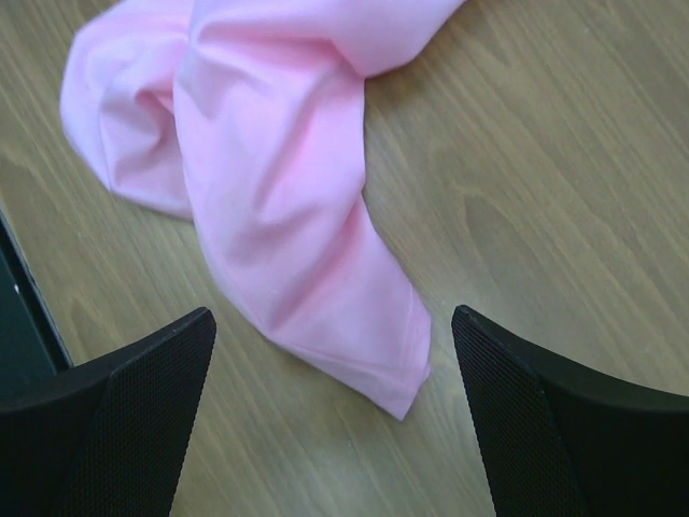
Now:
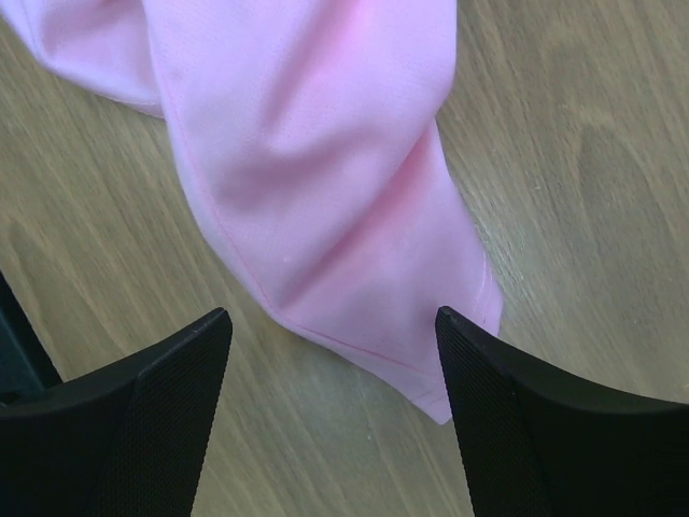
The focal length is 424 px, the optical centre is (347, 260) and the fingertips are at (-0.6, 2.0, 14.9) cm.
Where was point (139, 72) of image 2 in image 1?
[172, 192]
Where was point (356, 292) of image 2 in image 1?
[323, 315]
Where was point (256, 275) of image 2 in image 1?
[253, 306]
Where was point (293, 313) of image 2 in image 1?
[280, 332]
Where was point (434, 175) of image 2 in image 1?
[365, 234]
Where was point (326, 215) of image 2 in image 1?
[297, 262]
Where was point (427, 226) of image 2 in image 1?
[365, 267]
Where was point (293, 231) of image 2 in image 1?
[276, 273]
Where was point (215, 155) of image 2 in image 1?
[224, 229]
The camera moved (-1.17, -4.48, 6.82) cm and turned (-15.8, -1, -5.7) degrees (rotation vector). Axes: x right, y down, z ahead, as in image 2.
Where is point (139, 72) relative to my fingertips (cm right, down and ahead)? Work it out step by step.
Match in image 1: (172, 192)
Lens distortion: small
Corrected for the turn = (172, 192) rotated by (15.8, 1, 5.7) degrees = (179, 45)
Disparity in x = 179 − 139 = 40 px
Pixels from centre = 179 − 347 = -168 px
Depth = (focal length × move right − pixels from centre × move ahead) / disparity = (424 × (-1.17) − (-168) × 6.82) / 40 = (-496.08 − (-1145.76)) / 40 = 649.68 / 40 = 16.2 cm
Right of the camera ≈ -8.1 cm
Down from the camera ≈ -7.3 cm
Offset = (right, down, depth) − fingertips = (-8.1, -7.3, 16.2) − (-0.6, 2.0, 14.9) = (-7.5, -9.3, 1.3) cm
If I closed now, would that point be between the fingertips? no
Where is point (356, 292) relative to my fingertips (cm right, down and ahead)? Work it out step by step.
Match in image 1: (323, 315)
Lens distortion: small
Corrected for the turn = (323, 315) rotated by (15.8, 1, 5.7) degrees = (331, 195)
Disparity in y = 195 − 292 = -97 px
Pixels from centre = 195 − 260 = -65 px
Depth = (focal length × move down − pixels from centre × move ahead) / disparity = (424 × (-4.48) − (-65) × 6.82) / (-97) = (-1899.52 − (-443.3)) / (-97) = -1456.22 / (-97) = 15.0 cm
Right of the camera = (x − centre x) × depth / focal length = (356 − 347) × 15.0 / 424 = 0.3 cm
Down from the camera = (y − centre y) × depth / focal length = (292 − 260) × 15.0 / 424 = 1.1 cm
Offset = (right, down, depth) − fingertips = (0.3, 1.1, 15.0) − (-0.6, 2.0, 14.9) = (0.9, -0.9, 0.1) cm
If I closed now, would that point be between the fingertips? maybe
